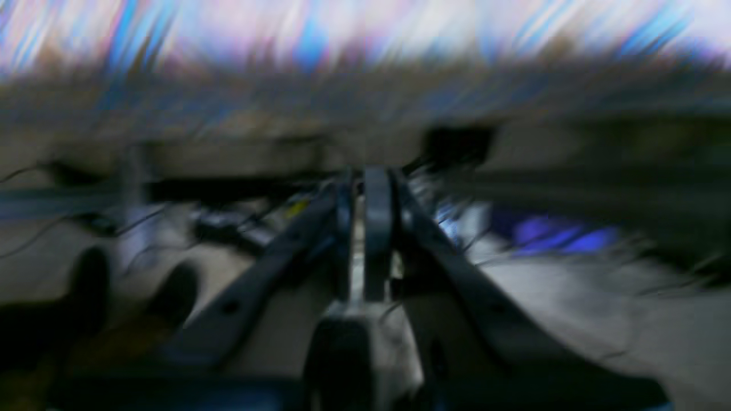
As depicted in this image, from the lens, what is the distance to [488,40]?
158 mm

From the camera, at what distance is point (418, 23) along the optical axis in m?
0.15

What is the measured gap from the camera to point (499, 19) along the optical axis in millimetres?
151
